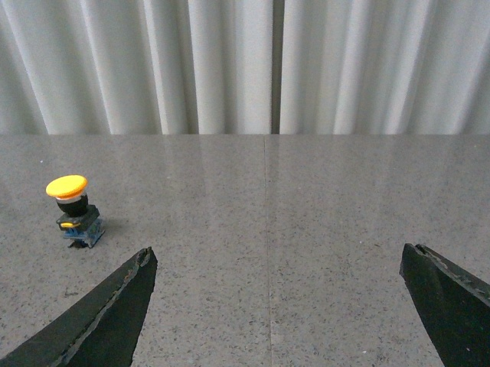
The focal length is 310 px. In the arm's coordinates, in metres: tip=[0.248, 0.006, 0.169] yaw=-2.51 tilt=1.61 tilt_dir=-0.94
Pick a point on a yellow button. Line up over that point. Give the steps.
Yellow button: at (66, 186)
Spot straight below the gripper: below the picture
Gap right in the picture ~ -0.200 m
Gap up in the picture ~ 0.203 m
Picture right, in the arm's axes = (cos(yaw), sin(yaw)) = (cos(-2.51), sin(-2.51)) = (-0.807, -0.590)
Picture up, in the arm's axes = (-sin(yaw), cos(yaw)) = (0.590, -0.807)
Move = gap right * picture right + gap up * picture up = -0.200 * (-0.807, -0.590) + 0.203 * (0.590, -0.807) = (0.281, -0.046) m
New position = tip + move = (0.248, 0.006) + (0.281, -0.046) = (0.529, -0.040) m
Length of the move = sqrt(0.281**2 + (-0.046)**2) = 0.285 m
Already lined up (within 0.02 m)? 0.285 >= 0.02, so no
